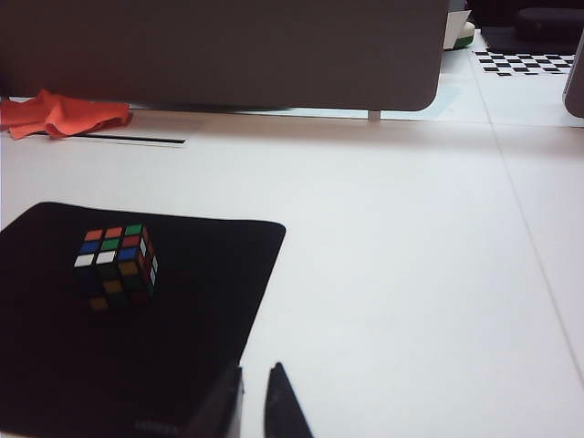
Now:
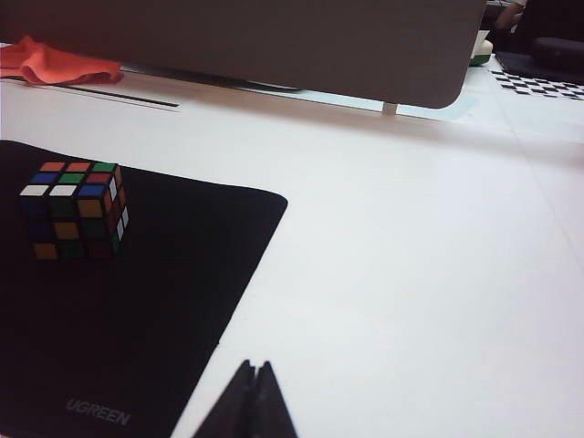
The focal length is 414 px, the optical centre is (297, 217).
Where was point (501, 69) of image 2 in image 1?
[485, 48]
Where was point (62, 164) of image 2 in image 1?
[100, 231]
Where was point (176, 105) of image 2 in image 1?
[183, 141]
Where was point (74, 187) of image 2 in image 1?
[113, 252]
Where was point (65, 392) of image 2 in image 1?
[132, 414]
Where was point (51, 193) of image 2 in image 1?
[97, 261]
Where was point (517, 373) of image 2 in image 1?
[471, 362]
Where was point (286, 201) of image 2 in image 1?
[284, 228]
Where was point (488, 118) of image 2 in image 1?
[468, 110]
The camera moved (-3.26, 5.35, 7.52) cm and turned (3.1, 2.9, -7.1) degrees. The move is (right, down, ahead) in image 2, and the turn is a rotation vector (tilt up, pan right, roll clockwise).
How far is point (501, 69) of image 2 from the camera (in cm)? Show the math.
Match in image 1: (485, 48)
Lens distortion: small
With the camera's turn undone = (485, 48) rotated by (-3.1, -2.9, 7.1) degrees = (474, 99)
Shift in y = 99 - 69 = 30 px
Pixels from centre = 99 - 217 = -118 px
Depth = (focal length × move down - pixels from centre × move ahead) / shift = (414 × 5.35 - (-118) × 7.52) / 30 = (2214.9 - (-887.36)) / 30 = 3102.26 / 30 = 103.4 cm
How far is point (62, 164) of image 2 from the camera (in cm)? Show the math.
Match in image 1: (100, 231)
Lens distortion: small
With the camera's turn undone = (100, 231) rotated by (-3.1, -2.9, 7.1) degrees = (72, 228)
Shift in y = 228 - 164 = 64 px
Pixels from centre = 228 - 217 = 11 px
Depth = (focal length × move down - pixels from centre × move ahead) / shift = (414 × 5.35 - 11 × 7.52) / 64 = (2214.9 - 82.72) / 64 = 2132.18 / 64 = 33.3 cm
